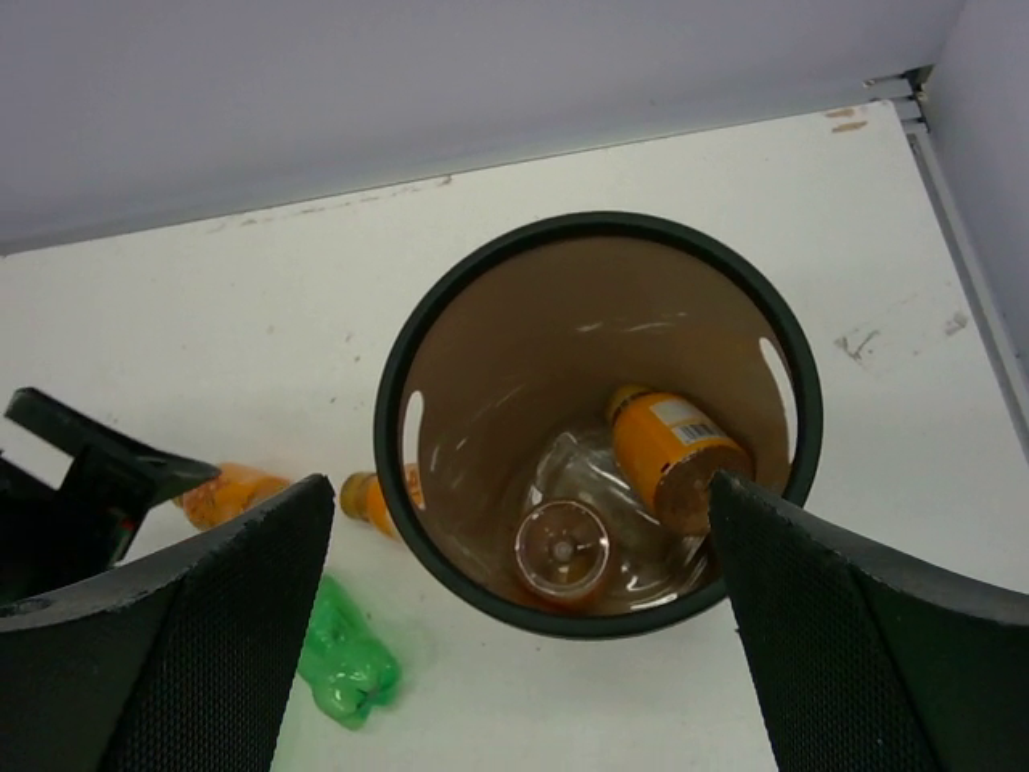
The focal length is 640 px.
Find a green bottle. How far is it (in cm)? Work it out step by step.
Location: (351, 674)
Endpoints: (304, 679), (370, 631)
Size in pixels = √((370 − 304)² + (679 − 631)²) = 82 px
Real size ≈ 5.6 cm
Depth = focal length × real size ÷ size in pixels = 640 × 5.6 ÷ 82 = 43.7 cm
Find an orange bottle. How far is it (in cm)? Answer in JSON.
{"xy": [362, 502], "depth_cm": 50.2}
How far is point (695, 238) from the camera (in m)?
0.293
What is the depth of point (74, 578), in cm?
34.1
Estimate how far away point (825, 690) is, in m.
0.094
